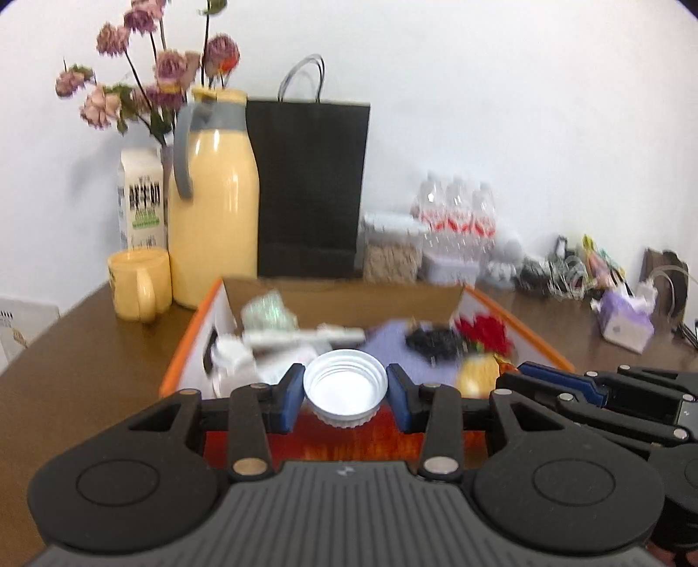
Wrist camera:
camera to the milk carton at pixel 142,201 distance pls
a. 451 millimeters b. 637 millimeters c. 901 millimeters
a.

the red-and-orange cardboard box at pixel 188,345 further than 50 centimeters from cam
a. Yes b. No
b.

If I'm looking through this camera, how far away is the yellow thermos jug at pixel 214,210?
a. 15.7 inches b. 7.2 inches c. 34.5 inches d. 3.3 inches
a.

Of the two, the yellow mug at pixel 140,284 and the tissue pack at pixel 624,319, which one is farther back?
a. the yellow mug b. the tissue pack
b.

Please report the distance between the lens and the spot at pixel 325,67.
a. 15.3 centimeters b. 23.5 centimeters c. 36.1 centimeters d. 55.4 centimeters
d.

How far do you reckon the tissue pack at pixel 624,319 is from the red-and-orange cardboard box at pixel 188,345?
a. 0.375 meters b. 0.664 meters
b.

